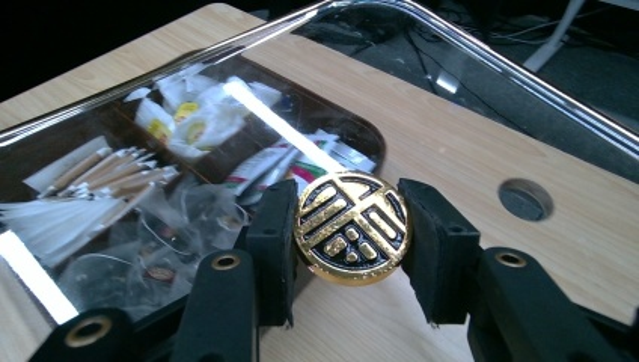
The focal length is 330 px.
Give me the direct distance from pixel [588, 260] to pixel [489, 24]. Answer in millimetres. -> 1605 mm
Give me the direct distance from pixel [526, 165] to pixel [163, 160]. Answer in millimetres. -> 352 mm
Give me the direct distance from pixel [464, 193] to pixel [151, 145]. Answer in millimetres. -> 296 mm
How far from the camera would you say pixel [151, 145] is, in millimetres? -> 297 mm
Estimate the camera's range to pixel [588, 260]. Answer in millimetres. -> 273 mm
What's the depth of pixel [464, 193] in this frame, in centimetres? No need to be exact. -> 31 cm
